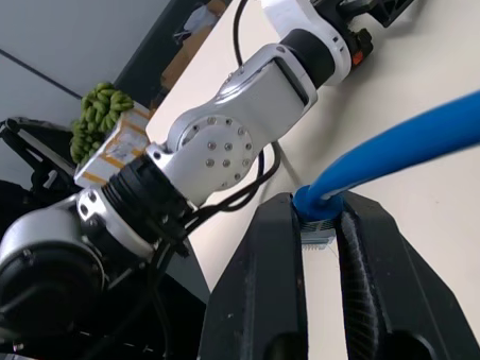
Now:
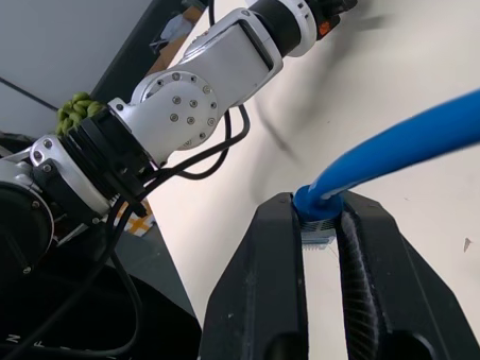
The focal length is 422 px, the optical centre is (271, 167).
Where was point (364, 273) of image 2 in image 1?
on the gripper
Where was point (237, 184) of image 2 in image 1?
hidden
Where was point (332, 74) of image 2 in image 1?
[364, 102]
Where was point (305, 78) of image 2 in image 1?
[335, 102]
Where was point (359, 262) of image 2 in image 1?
on the gripper
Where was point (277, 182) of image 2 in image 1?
hidden
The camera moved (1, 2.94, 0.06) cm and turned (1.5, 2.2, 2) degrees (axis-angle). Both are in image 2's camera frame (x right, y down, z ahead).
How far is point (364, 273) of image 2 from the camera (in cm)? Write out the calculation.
Same point in image 1: it moves with the camera, so can't triangulate
Depth ~ 6.7 cm
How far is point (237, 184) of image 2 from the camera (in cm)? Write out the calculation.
Same point in image 1: hidden, so can't triangulate
Depth ~ 37.8 cm
